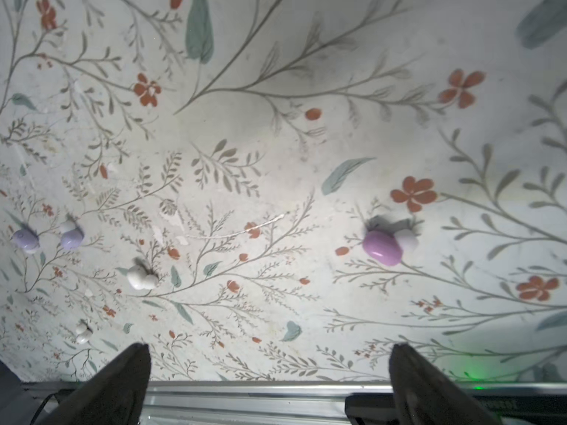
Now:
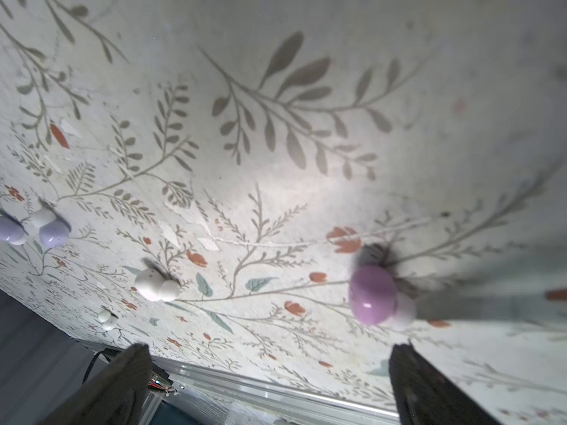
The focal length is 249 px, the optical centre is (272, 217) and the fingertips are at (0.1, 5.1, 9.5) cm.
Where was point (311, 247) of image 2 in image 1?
[238, 236]
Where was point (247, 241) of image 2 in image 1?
[205, 236]
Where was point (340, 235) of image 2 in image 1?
[250, 227]
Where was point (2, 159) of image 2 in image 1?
[52, 185]
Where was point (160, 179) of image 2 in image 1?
[159, 197]
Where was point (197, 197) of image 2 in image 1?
[179, 208]
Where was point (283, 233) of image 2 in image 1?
[224, 228]
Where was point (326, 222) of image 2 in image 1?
[243, 220]
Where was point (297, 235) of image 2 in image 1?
[230, 229]
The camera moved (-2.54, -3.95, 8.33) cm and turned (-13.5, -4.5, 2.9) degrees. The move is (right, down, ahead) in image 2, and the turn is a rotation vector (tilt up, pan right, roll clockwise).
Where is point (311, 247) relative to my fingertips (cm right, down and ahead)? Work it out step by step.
In image 1: (238, 236)
Lens distortion: small
Corrected for the turn = (238, 236) rotated by (13.5, 4.5, -2.9) degrees = (257, 178)
Shift in y = 178 - 247 = -69 px
Pixels from centre = 178 - 217 = -39 px
Depth = (focal length × move down - pixels from centre × move ahead) / shift = (249 × (-3.95) - (-39) × 8.33) / (-69) = (-983.55 - (-324.87)) / (-69) = -658.68 / (-69) = 9.5 cm
Right of the camera = (x - centre x) × depth / focal length = (311 - 272) × 9.5 / 249 = 1.5 cm
Down from the camera = (y - centre y) × depth / focal length = (247 - 217) × 9.5 / 249 = 1.1 cm
Offset = (right, down, depth) - fingertips = (1.5, 1.1, 9.5) - (0.1, 5.1, 9.5) = (1.4, -4.0, 0.0) cm
Between the fingers? no
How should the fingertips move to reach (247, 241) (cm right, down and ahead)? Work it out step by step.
In image 1: (205, 236)
Lens distortion: small
Corrected for the turn = (205, 236) rotated by (13.5, 4.5, -2.9) degrees = (225, 180)
Shift in y = 180 - 241 = -61 px
Pixels from centre = 180 - 217 = -37 px
Depth = (focal length × move down - pixels from centre × move ahead) / shift = (249 × (-3.95) - (-37) × 8.33) / (-61) = (-983.55 - (-308.21)) / (-61) = -675.34 / (-61) = 11.1 cm
Right of the camera = (x - centre x) × depth / focal length = (247 - 272) × 11.1 / 249 = -1.1 cm
Down from the camera = (y - centre y) × depth / focal length = (241 - 217) × 11.1 / 249 = 1.1 cm
Offset = (right, down, depth) - fingertips = (-1.1, 1.1, 11.1) - (0.1, 5.1, 9.5) = (-1.2, -4.0, 1.6) cm
Between the fingers? no
